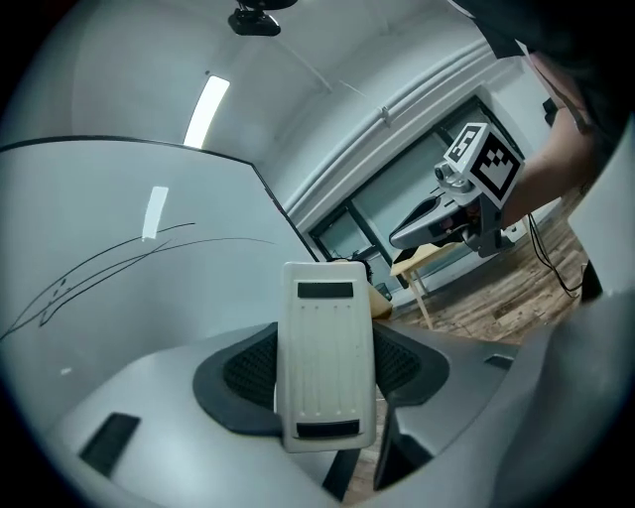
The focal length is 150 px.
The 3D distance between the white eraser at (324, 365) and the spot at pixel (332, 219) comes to 2579 millimetres.
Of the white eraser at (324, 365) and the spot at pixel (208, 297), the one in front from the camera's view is the white eraser at (324, 365).
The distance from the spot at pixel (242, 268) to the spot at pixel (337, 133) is 2192 millimetres.
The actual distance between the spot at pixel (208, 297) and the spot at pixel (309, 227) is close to 2432 millimetres.
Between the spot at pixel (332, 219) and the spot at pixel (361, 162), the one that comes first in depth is the spot at pixel (361, 162).
